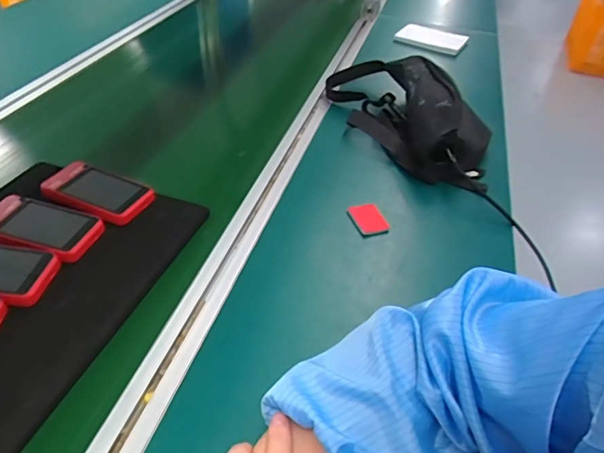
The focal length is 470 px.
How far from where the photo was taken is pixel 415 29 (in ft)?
3.76

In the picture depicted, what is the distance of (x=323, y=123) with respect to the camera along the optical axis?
782mm

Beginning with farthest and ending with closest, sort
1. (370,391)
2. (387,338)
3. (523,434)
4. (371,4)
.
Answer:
(371,4), (387,338), (370,391), (523,434)

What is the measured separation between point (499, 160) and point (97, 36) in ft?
4.48

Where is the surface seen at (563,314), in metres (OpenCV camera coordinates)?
(0.158, 0.054, 0.279)

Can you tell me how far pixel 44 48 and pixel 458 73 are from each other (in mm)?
1282

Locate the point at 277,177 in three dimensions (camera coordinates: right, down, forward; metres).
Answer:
(-0.034, -0.068, 0.661)

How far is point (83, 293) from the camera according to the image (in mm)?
497

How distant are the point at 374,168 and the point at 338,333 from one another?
296 millimetres

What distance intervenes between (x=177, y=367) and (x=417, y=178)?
41.9 cm

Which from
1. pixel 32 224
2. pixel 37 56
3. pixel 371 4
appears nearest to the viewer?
pixel 32 224

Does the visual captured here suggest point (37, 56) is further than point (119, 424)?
Yes

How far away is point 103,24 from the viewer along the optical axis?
150.6 centimetres

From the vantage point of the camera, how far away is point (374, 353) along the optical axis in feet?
1.17

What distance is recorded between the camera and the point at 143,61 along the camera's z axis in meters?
2.52

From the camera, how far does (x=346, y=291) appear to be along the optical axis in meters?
0.50

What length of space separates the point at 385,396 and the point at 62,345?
1.041 ft

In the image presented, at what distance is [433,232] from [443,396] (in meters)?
0.30

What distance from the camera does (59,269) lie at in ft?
1.60

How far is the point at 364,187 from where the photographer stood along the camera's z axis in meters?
0.64

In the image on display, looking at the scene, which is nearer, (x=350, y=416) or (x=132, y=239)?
(x=350, y=416)

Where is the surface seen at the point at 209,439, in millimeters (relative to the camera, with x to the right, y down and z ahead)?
(-72, 168, 375)

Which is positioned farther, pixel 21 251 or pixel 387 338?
pixel 21 251
